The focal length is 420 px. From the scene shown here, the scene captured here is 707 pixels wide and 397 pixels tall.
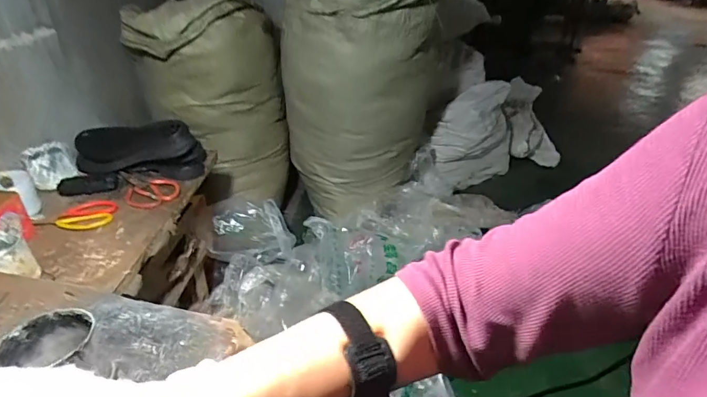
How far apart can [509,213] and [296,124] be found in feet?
2.927

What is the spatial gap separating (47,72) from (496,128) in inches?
64.62

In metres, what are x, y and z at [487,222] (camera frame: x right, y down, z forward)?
(0.492, 0.088, 1.539)

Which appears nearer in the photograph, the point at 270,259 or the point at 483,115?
the point at 270,259

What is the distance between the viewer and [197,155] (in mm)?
1067

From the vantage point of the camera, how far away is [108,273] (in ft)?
2.310

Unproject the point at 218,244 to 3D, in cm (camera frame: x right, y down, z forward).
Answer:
(-41.9, 14.2, 129.5)

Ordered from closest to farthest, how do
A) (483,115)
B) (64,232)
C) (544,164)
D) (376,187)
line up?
(64,232), (376,187), (483,115), (544,164)

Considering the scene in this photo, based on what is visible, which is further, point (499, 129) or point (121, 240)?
point (499, 129)

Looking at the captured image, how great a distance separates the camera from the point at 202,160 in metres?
1.081

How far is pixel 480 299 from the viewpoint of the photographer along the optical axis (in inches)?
11.61

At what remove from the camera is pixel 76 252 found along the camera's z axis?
755 mm

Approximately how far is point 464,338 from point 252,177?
1.317 m

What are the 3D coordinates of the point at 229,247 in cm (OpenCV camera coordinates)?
(-38.9, 15.6, 131.4)

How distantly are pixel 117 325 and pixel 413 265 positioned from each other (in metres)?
0.435

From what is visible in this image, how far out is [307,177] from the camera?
63.19 inches

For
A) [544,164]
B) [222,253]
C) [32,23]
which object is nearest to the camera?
[32,23]

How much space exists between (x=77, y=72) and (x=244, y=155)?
534 mm

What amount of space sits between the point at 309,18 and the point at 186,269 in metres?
0.807

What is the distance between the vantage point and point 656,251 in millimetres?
208

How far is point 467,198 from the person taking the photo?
164.3 centimetres

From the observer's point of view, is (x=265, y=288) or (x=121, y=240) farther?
(x=265, y=288)

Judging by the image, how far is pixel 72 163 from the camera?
38.79 inches
